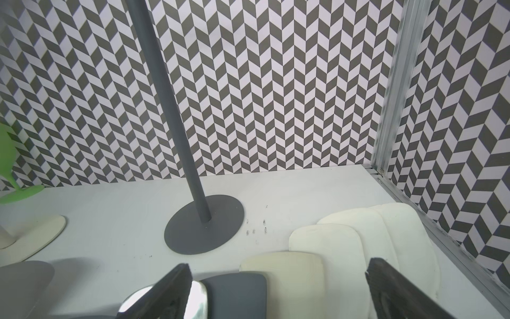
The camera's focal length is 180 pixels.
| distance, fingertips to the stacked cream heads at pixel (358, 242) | 22 centimetres |
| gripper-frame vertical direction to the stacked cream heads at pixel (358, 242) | down |
